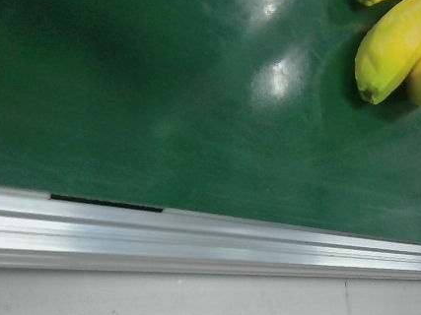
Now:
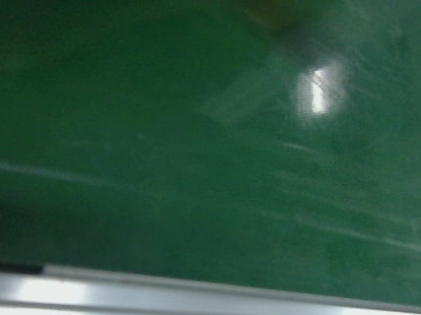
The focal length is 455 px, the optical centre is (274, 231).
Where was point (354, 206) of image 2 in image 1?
[321, 172]
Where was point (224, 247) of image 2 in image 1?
[247, 200]
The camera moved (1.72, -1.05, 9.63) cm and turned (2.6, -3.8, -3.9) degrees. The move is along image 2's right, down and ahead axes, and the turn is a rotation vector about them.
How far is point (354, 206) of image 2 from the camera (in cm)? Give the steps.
Same point in image 1: (321, 172)
Lens distortion: small
Without the rotation = (321, 172) rotated by (-2.6, 3.8, 3.9) degrees = (355, 197)
Disparity in y = 197 - 206 = -9 px, too small to triangulate
Estimated depth ≈ 17.5 cm
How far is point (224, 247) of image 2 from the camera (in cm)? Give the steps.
Same point in image 1: (247, 200)
Lens distortion: small
Without the rotation = (247, 200) rotated by (-2.6, 3.8, 3.9) degrees = (279, 220)
Disparity in x = 279 - 224 = 55 px
Pixels from centre = 279 - 274 = 5 px
Depth = (focal length × move right - pixels from centre × move ahead) / disparity = (455 × 1.72 - 5 × 9.63) / 55 = (782.6 - 48.15) / 55 = 734.45 / 55 = 13.4 cm
